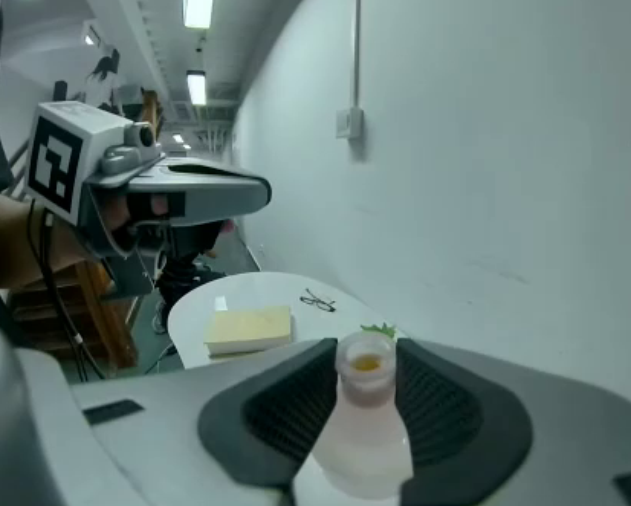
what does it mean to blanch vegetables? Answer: Boil briefly, then chill in ice water.
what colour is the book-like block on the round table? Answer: It's pale yellow.
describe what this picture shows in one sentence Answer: A gripper's dark jaws hold a translucent white bottle-like object in front of a round white table with a pair of glasses and a yellow block on it, while someone holds another gripper device with a square marker on the left.
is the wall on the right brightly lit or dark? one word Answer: Bright
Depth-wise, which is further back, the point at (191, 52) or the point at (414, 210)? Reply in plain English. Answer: Of the point at (191, 52) and the point at (414, 210), the camera is farther from the point at (191, 52).
